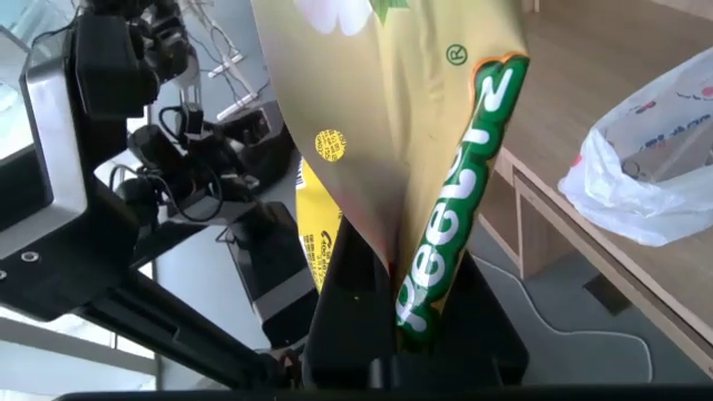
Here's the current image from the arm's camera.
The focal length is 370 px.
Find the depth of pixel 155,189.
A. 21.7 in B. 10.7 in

A.

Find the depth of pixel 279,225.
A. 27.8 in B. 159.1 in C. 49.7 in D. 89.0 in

A.

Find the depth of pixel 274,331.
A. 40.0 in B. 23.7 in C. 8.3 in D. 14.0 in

B.

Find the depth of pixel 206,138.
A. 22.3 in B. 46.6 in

A.

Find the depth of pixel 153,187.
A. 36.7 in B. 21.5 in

B.

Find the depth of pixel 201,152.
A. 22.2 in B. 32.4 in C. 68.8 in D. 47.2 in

A.

